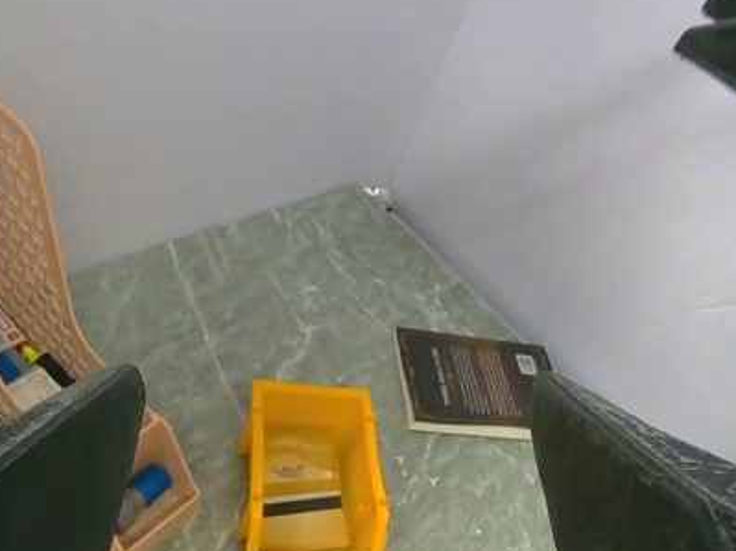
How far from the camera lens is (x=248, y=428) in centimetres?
68.8

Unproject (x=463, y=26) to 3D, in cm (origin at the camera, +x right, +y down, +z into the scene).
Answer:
(12.3, -32.0, 93.8)

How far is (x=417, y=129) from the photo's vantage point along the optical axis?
105.1 centimetres

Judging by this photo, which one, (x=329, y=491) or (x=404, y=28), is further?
(x=404, y=28)

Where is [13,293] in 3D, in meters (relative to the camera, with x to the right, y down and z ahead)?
(-0.345, 0.018, 0.688)

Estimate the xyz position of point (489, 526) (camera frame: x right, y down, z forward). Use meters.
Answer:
(0.126, 0.260, 0.748)

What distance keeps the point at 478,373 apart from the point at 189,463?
0.365m

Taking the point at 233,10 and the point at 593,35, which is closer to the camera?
the point at 233,10

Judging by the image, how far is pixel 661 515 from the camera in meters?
0.096

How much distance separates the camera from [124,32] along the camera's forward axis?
63.5 centimetres

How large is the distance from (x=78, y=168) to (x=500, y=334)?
55.7 cm

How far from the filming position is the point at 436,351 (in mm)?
883

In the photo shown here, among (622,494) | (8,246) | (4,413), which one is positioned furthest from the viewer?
(8,246)

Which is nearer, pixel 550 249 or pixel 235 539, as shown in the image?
pixel 235 539

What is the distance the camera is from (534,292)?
979 millimetres

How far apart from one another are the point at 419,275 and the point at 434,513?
35.1 cm

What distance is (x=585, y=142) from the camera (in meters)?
0.859

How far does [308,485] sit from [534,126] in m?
0.512

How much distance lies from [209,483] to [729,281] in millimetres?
581

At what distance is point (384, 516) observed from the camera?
24.83 inches

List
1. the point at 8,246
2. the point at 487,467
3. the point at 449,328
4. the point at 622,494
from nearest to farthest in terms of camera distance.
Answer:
the point at 622,494 < the point at 8,246 < the point at 487,467 < the point at 449,328

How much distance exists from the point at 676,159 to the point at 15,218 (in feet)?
2.180

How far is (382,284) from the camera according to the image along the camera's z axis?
0.954 meters
